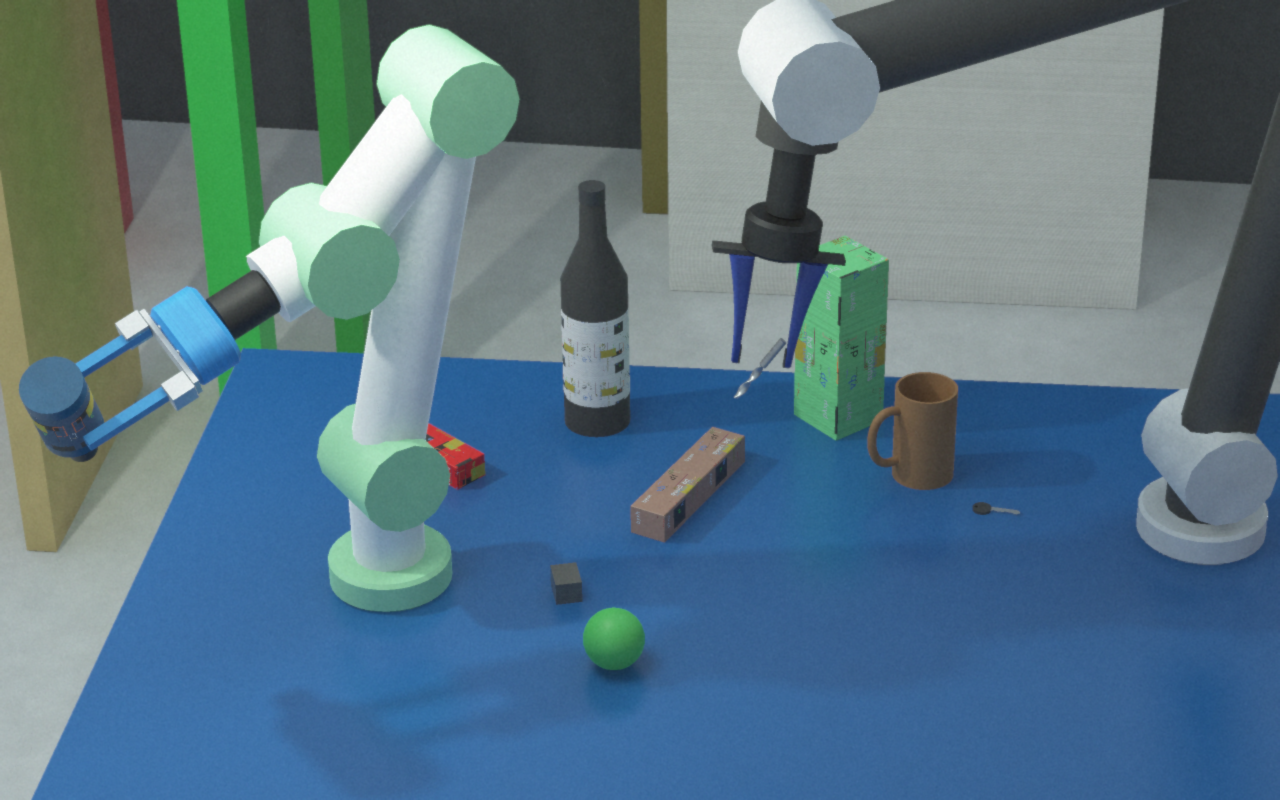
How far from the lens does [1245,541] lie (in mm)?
2865

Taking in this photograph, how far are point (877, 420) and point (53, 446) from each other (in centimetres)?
90.9

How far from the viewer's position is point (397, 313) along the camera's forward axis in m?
2.692

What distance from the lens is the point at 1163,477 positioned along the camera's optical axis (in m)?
2.956

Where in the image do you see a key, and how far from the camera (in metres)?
(987, 509), 2.964 metres

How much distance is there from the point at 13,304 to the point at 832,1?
1.528 m

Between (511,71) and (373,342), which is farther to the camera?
(511,71)

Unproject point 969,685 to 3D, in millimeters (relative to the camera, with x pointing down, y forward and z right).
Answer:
(283, 2698, 327)

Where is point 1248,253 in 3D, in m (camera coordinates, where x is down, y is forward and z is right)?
(-0.148, 2.740, 0.613)

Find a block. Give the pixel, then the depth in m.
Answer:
[566, 583], 2.815 m

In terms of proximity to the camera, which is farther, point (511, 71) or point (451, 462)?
point (511, 71)

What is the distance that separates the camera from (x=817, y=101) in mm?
2507

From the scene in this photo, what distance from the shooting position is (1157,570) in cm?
286.6

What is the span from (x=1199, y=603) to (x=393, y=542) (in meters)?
0.836

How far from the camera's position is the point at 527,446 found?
3.093 meters

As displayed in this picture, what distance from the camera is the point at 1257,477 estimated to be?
111.67 inches

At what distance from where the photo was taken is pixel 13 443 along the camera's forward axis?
4244mm

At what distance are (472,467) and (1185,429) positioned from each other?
77.8cm

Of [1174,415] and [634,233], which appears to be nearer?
[1174,415]
